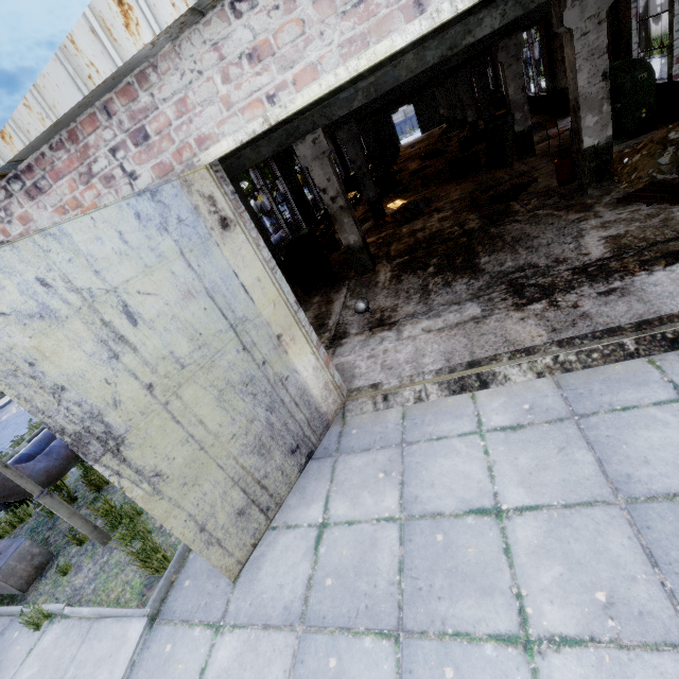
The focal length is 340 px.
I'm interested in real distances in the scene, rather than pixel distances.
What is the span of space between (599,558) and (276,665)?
2.96 metres

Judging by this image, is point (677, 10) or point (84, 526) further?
point (677, 10)

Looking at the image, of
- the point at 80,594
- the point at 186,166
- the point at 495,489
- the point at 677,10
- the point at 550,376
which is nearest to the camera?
the point at 495,489

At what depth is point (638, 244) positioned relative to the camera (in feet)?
18.7

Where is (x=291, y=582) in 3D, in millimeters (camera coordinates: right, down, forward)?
(-521, 2629, 3666)

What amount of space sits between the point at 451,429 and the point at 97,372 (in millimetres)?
3930

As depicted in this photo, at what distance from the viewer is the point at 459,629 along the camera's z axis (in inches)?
108

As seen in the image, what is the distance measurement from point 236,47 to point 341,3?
1061mm

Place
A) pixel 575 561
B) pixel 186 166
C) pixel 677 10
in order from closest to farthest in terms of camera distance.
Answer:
pixel 575 561 → pixel 186 166 → pixel 677 10

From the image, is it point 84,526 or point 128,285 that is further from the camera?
point 84,526

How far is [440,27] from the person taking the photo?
749cm

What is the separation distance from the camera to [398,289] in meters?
8.38

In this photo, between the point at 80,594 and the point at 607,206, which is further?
the point at 607,206

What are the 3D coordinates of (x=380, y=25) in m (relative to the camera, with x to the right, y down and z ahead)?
(0.36, -2.78, 3.02)

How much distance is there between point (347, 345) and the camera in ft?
23.6

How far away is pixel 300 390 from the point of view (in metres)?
4.81

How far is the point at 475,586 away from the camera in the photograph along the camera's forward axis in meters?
2.94

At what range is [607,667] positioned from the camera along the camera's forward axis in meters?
2.27

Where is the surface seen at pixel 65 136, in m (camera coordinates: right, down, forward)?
(-3.24, -2.40, 4.01)

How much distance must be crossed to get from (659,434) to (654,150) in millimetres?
7674

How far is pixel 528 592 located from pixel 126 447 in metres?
3.64

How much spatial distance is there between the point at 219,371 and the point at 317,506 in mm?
2122

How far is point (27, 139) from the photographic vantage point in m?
3.86
